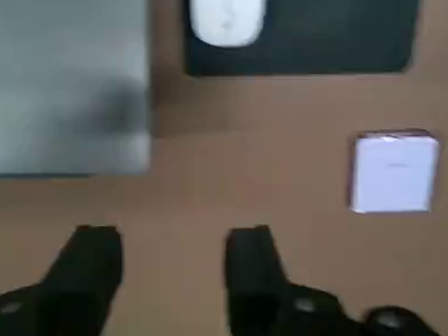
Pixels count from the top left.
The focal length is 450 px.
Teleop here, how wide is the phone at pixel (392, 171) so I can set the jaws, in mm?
About 82 millimetres.
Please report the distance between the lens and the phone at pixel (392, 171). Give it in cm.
About 43.4 centimetres.
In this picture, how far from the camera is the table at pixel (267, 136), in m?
About 0.438 metres.
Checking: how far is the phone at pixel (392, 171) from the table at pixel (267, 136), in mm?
About 126 millimetres.
